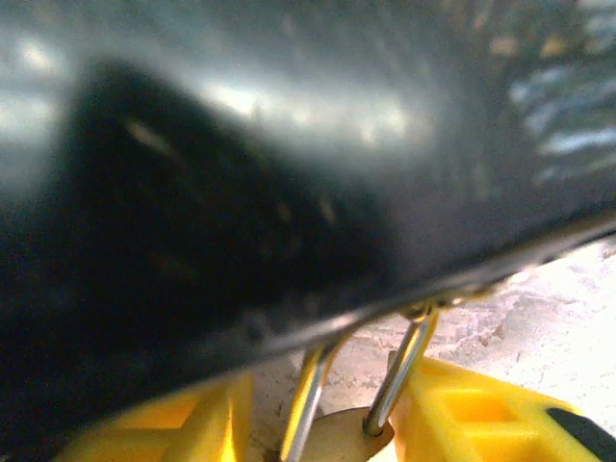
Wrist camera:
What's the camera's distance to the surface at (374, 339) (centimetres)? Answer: 11.2cm.
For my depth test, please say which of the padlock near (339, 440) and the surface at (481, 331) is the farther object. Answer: The surface at (481, 331).
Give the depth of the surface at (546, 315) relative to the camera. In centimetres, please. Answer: 13.7cm.
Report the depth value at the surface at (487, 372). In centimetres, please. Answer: 12.4cm.
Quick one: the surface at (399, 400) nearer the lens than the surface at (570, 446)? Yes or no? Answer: No.
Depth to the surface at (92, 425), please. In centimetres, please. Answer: 6.0cm.
